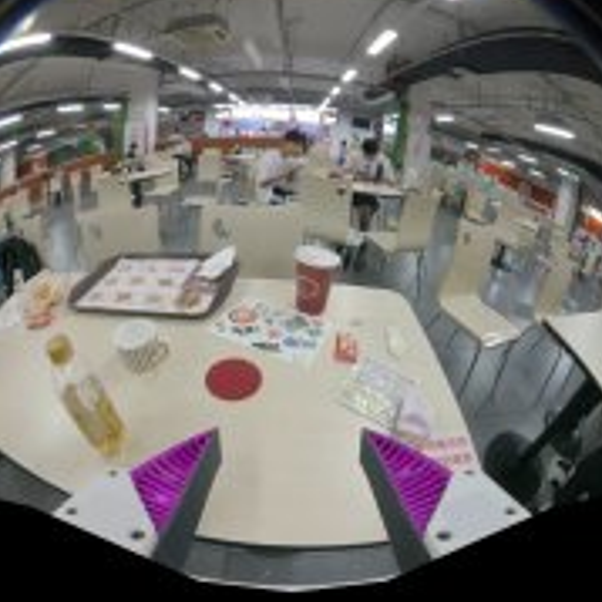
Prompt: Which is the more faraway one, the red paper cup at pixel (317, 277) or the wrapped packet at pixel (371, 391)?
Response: I think the red paper cup.

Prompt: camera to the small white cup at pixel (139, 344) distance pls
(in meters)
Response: Maybe 0.410 meters.

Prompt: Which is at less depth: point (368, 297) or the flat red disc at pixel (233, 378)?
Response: The flat red disc at pixel (233, 378) is the nearer one.

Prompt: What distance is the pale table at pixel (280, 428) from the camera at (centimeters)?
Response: The camera is 38.0 centimeters from the pale table at pixel (280, 428).

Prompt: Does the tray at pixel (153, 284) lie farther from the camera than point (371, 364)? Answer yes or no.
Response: yes

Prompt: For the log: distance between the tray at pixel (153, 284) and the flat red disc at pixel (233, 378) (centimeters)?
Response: Somewhere around 37.4 centimeters.

